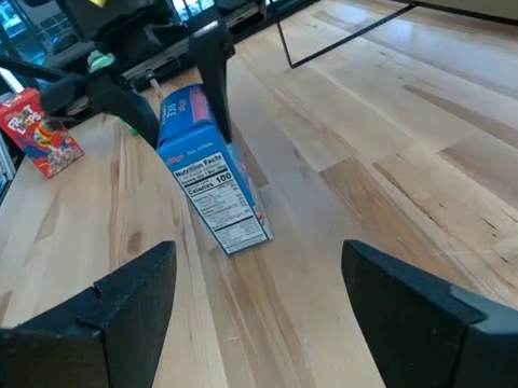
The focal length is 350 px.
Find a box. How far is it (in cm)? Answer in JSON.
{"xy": [195, 152], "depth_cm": 23.2}
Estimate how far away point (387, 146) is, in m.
0.325
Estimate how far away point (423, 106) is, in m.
0.347
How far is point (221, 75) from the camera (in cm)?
25.4
